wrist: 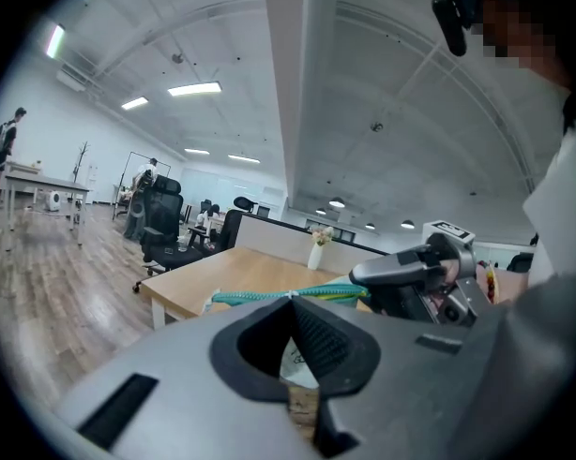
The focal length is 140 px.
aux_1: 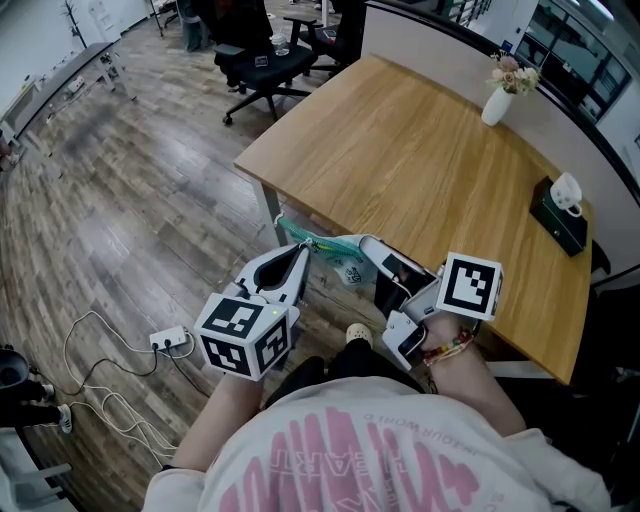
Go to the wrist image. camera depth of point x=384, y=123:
2.14 m
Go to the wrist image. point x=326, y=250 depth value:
1.03 m
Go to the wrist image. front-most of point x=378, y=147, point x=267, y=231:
point x=267, y=231
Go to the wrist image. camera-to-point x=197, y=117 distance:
3.22 m
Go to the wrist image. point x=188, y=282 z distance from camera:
0.36 m
